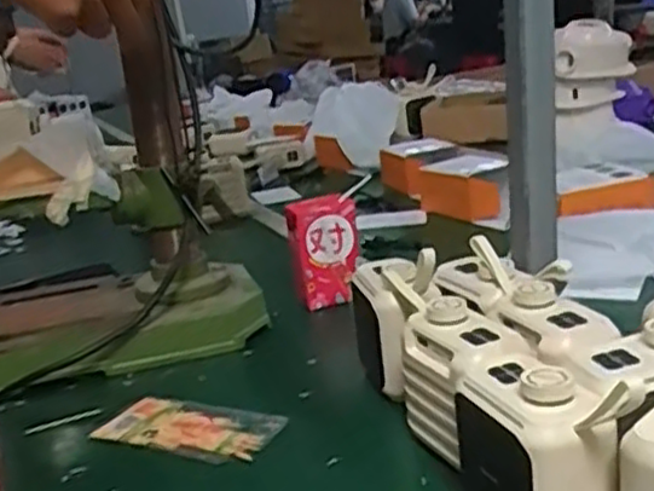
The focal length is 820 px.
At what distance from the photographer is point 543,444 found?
0.410 m

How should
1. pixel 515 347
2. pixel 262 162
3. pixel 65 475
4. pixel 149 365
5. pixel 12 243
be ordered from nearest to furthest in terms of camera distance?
1. pixel 515 347
2. pixel 65 475
3. pixel 149 365
4. pixel 12 243
5. pixel 262 162

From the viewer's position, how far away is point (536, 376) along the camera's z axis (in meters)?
0.433

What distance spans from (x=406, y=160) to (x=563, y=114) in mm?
271

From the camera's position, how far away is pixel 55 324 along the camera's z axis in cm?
79.2

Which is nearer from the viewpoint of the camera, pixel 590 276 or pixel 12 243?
pixel 590 276

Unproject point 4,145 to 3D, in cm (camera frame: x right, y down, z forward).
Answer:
(-28.4, -8.8, 71.2)

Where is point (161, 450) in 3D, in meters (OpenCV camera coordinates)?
(-0.124, 0.154, 0.612)

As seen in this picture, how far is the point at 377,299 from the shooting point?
620 millimetres

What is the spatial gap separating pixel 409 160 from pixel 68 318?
2.075 feet

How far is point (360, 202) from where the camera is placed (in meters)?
1.242

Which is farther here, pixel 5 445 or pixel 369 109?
pixel 369 109

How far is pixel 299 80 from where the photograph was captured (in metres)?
2.488

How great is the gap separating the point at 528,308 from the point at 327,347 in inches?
10.49

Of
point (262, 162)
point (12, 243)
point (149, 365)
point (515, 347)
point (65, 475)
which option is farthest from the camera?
point (262, 162)

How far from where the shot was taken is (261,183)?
1508 mm

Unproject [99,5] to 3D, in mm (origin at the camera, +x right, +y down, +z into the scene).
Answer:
(-177, -187, 636)

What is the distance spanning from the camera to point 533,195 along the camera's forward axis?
0.629 m

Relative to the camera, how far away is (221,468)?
572 mm

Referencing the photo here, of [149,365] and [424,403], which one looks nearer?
[424,403]

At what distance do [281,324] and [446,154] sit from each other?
531mm

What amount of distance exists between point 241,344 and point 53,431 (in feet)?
0.631

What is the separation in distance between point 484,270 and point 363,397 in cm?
14.1
